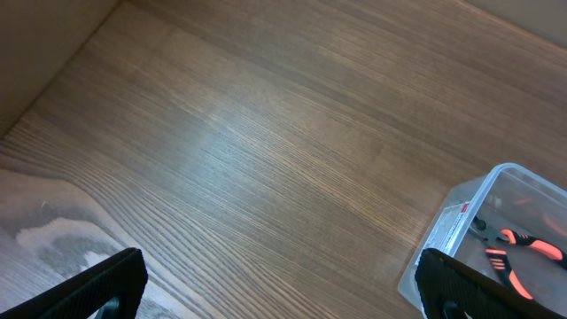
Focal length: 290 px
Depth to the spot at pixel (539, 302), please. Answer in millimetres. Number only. 352
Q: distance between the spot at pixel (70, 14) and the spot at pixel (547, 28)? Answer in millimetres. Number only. 701
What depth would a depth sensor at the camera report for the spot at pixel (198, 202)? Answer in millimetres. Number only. 386
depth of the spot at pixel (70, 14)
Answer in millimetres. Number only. 410
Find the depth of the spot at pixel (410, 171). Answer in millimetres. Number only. 393
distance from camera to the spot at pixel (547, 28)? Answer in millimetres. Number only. 426
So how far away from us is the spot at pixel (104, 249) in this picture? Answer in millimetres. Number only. 375
